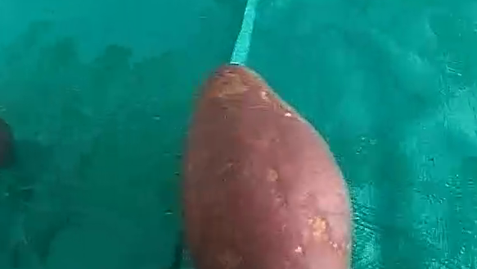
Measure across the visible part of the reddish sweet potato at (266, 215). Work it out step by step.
Physical size ≈ 3.9 cm
Endpoints: (183, 215), (351, 215)
Apparent size = 351 − 183 = 168 px
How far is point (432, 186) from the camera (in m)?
0.15
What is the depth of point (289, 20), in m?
0.21
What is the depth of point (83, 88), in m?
0.19
